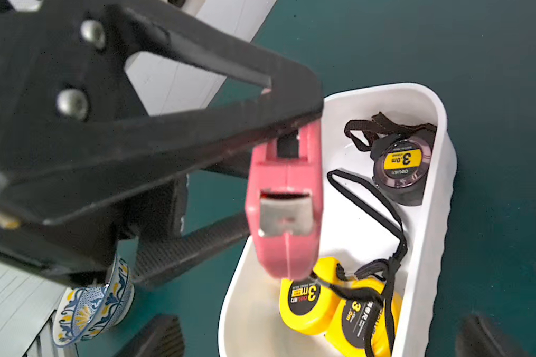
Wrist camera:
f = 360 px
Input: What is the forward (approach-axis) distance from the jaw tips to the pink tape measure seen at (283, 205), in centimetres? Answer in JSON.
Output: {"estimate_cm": 1.5}
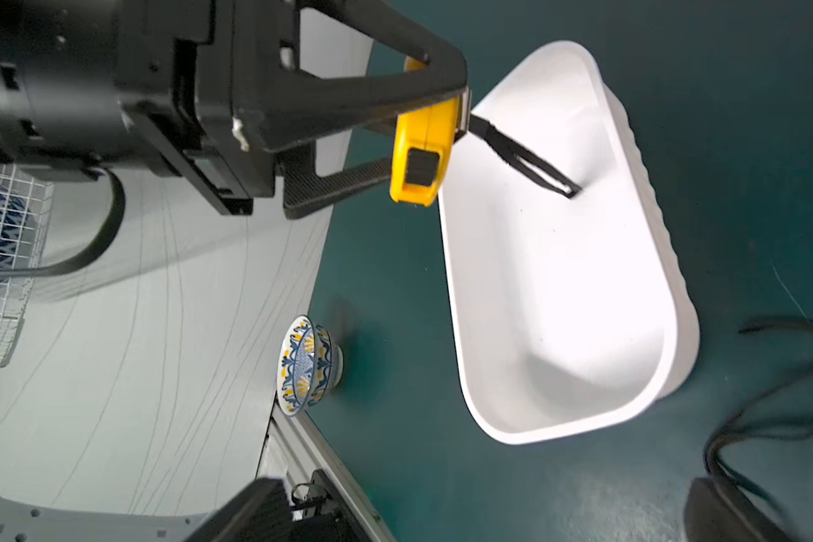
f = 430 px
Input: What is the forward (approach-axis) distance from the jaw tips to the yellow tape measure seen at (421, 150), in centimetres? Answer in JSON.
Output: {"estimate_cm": 11.1}
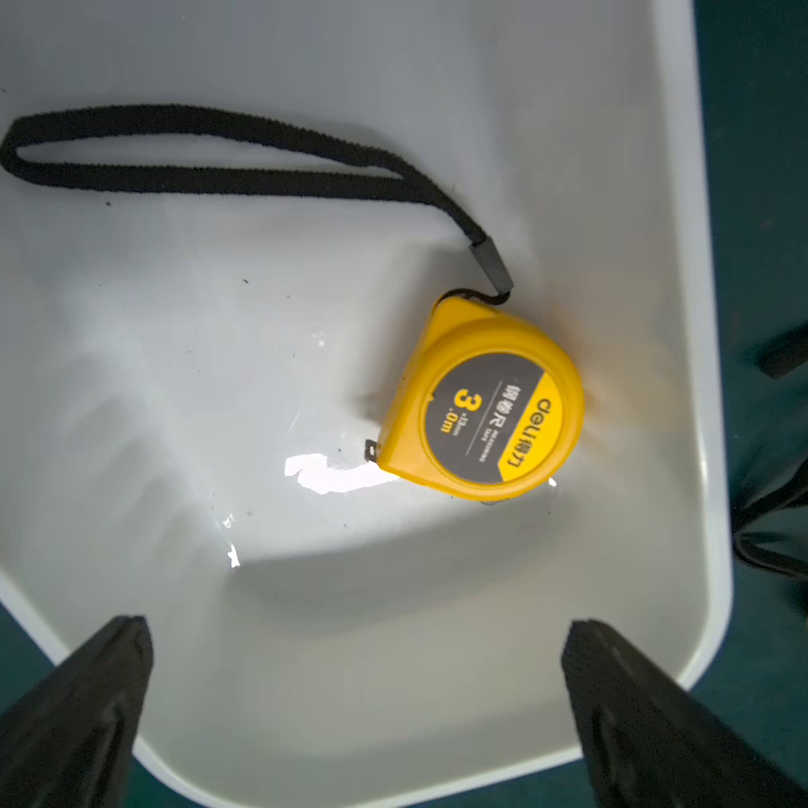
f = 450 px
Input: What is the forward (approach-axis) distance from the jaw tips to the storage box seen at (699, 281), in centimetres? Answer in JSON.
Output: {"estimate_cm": 2.2}
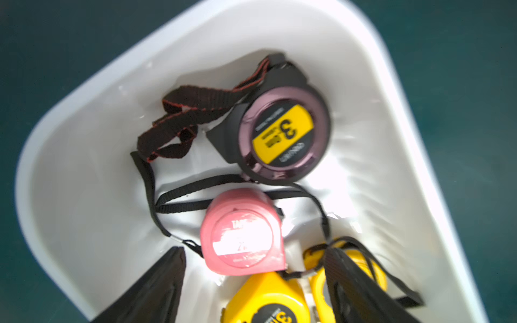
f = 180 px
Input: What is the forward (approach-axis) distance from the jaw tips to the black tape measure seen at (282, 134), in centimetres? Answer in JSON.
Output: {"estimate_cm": 2.9}
